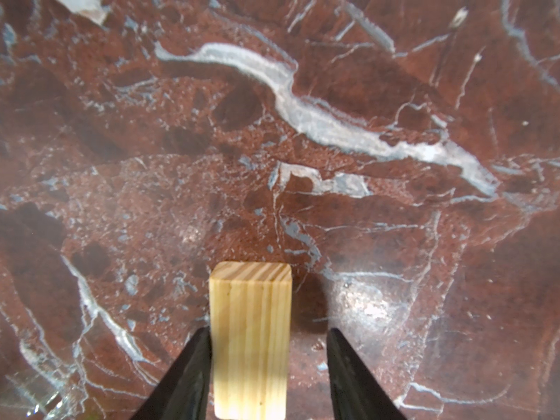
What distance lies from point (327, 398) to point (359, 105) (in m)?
0.120

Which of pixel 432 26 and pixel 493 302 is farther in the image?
pixel 493 302

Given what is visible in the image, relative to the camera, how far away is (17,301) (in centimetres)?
10.0

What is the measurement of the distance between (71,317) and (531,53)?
0.198m

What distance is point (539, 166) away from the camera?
8.7 centimetres

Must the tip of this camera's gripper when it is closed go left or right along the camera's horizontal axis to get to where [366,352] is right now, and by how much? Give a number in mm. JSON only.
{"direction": "right", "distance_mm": 43}

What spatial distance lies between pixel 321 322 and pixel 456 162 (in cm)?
7.7

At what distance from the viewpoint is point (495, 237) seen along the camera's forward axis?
0.093m

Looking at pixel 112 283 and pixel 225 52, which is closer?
pixel 225 52

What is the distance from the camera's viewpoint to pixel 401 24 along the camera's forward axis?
7.6cm

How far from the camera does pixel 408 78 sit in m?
0.080

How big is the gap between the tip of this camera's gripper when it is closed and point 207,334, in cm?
2.5

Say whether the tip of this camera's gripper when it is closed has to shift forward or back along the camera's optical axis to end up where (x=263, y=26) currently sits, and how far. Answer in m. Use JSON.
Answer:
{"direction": "back", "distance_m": 0.019}

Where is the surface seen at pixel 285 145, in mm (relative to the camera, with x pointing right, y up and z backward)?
(2, 22, -85)

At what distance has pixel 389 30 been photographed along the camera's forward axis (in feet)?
0.250

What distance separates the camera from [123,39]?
0.249 feet

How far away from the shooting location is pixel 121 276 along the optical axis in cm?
9.7

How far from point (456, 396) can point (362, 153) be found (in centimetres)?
11.5

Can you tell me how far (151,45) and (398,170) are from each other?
9.4cm

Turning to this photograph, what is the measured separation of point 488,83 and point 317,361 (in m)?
0.118

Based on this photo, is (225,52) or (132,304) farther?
(132,304)

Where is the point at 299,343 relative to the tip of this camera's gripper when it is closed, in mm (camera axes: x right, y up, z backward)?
(13, -5, -11)

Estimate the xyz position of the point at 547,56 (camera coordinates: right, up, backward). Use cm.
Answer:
(8.6, 4.6, -7.8)

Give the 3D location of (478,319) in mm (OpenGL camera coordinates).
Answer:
(83, -43, -102)

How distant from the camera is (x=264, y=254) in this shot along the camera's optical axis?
95 mm
